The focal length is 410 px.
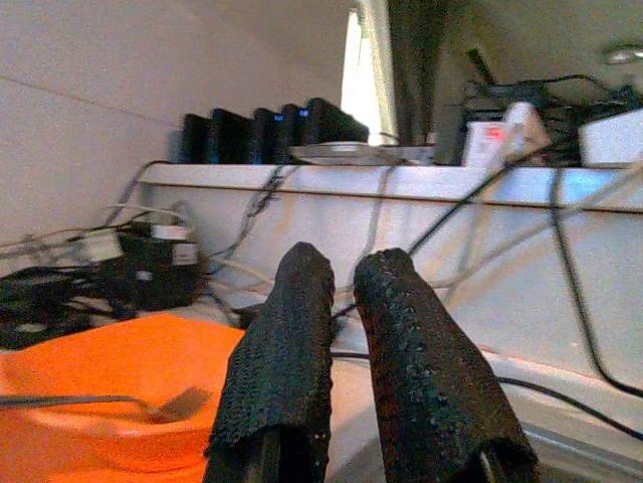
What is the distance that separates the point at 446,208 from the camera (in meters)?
0.460

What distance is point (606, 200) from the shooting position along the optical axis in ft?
1.176

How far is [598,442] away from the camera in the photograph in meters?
0.342

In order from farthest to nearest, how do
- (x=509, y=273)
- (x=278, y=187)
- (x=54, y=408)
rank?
(x=278, y=187), (x=509, y=273), (x=54, y=408)

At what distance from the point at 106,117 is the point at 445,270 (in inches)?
25.91

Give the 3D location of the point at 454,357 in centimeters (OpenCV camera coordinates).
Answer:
(2.1, 1.9, 6.4)

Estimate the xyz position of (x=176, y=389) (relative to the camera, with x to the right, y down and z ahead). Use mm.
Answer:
(-123, 130, 338)

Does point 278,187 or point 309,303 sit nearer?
point 309,303

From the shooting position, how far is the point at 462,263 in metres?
0.448

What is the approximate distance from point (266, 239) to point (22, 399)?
420 millimetres

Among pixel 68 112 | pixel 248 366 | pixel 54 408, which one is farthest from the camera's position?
pixel 68 112

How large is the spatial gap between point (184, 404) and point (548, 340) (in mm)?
352

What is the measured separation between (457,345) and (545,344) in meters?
0.407

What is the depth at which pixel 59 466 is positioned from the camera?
0.810ft

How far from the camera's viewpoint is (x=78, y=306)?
0.497m

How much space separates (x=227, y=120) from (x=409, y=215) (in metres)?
0.423

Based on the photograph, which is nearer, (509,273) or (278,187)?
(509,273)

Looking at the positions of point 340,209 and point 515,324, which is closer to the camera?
point 515,324

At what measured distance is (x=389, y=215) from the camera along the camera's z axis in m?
0.501

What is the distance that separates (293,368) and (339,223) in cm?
48.5

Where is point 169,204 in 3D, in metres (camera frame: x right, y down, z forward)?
(-0.293, -0.060, 0.771)

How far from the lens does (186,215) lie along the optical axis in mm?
737

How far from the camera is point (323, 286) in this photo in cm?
8.8
